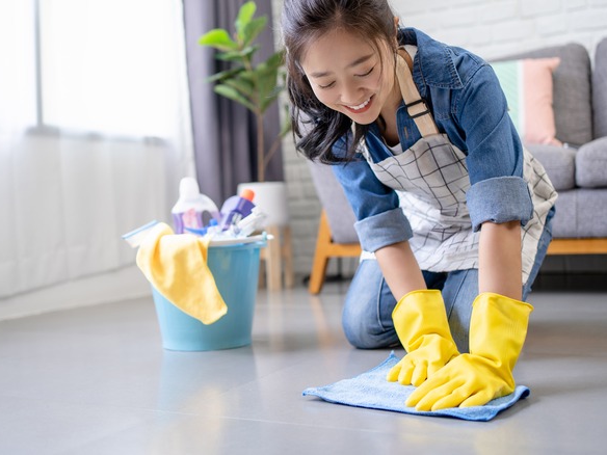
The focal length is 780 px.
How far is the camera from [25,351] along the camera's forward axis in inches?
68.3

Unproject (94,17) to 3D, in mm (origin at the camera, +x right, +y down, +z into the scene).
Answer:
(-724, -728, 2675)

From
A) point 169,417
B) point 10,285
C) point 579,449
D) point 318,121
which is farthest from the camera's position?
point 10,285

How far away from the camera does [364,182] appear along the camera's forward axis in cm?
143

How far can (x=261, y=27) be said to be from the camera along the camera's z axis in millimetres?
2914

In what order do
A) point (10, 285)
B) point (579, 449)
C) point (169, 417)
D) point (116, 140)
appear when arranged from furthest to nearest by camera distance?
point (116, 140) > point (10, 285) > point (169, 417) > point (579, 449)

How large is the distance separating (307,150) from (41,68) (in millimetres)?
1478

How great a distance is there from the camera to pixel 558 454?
84 centimetres

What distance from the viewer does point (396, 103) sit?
131cm

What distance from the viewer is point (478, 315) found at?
1.14 m

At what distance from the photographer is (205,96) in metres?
3.05

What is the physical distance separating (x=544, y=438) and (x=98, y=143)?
2112 mm

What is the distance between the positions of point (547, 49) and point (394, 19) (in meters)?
1.98

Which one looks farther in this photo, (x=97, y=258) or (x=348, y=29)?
(x=97, y=258)

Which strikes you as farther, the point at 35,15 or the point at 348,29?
the point at 35,15

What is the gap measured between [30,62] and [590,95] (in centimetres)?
202

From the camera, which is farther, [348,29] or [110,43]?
[110,43]

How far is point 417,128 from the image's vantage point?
133cm

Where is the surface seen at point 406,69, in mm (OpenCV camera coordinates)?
(169, -258, 1268)

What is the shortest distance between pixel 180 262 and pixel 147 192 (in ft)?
4.72

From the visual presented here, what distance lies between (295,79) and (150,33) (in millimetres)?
1871

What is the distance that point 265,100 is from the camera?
3061mm

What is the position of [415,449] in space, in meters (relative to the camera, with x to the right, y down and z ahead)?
(0.13, 0.25, 0.88)
